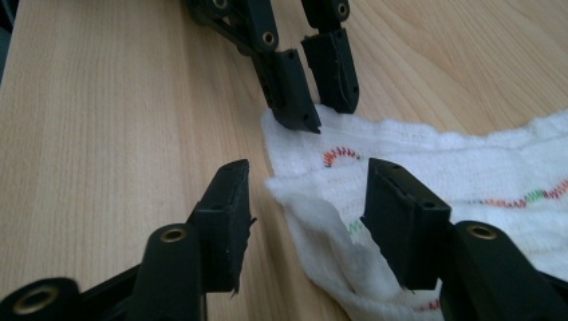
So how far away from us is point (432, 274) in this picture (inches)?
That's 2.8 in.
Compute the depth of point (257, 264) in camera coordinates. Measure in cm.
Looks like 12.1 cm.
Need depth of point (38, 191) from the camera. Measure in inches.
4.9 in from the camera.
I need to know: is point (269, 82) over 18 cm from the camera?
no
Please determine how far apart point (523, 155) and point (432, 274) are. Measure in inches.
About 5.2 in, straight-line.
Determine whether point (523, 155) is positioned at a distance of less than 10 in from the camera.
yes
